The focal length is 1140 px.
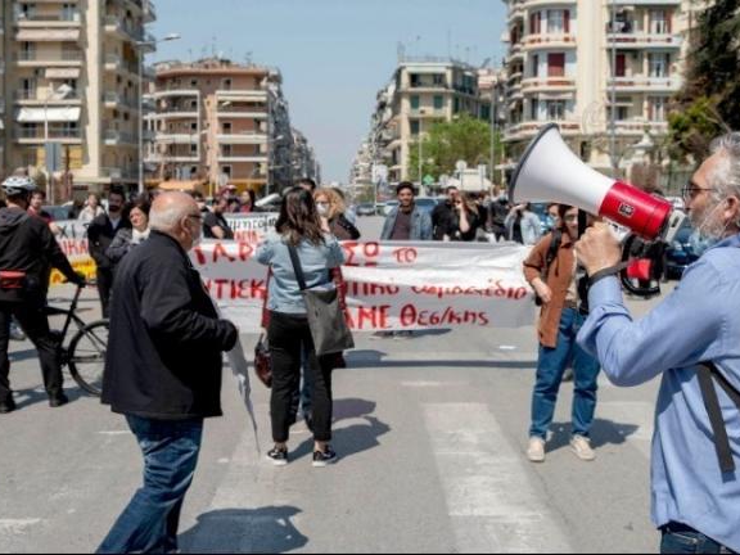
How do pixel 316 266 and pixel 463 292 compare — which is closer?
pixel 316 266

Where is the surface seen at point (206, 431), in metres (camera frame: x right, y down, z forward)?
(-1.20, 1.12, 8.36)

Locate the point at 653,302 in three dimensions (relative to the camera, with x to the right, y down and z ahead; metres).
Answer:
(4.42, 0.39, 17.60)

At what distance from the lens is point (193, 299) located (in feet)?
16.1

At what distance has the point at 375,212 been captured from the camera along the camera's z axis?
7236cm

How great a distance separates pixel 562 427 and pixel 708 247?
556 cm

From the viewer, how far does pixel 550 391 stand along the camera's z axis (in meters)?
7.43

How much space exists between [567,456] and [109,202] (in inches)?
335

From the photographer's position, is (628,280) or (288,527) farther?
(288,527)

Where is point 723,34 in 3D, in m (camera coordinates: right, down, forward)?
(14.61, -10.05, 46.37)

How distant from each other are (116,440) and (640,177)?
33669 mm

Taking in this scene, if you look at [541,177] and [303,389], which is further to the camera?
[303,389]

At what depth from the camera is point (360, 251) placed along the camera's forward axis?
1161 centimetres

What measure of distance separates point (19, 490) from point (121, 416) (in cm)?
223

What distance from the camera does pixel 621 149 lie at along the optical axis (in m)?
78.6

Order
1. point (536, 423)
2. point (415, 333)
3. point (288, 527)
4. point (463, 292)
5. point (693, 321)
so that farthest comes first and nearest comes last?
point (415, 333), point (463, 292), point (536, 423), point (288, 527), point (693, 321)

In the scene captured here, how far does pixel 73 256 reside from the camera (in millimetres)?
20820

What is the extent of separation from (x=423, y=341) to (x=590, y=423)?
6.22 m

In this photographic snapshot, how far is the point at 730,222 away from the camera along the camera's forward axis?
116 inches

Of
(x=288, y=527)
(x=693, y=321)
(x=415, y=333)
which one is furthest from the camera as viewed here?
(x=415, y=333)

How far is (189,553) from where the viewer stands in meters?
5.43

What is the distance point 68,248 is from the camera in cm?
2087

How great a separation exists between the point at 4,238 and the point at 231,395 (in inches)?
91.5
